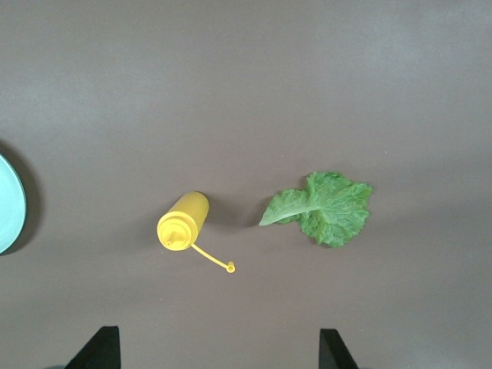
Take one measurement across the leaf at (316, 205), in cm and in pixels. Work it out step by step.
Actual size ≈ 14.0 cm
Opposite edges: (280, 193), (365, 221)
Size in the image = √((365 - 280)² + (221 - 193)²) = 89 px
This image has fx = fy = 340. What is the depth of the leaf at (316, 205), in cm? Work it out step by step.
Depth = focal length · actual size / size in the image = 340 · 14.0 / 89 = 53.5 cm
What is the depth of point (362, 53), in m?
0.476
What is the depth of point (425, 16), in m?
0.465
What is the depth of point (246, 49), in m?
0.473
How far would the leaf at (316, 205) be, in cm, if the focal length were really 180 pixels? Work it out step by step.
Depth = focal length · actual size / size in the image = 180 · 14.0 / 89 = 28.3 cm
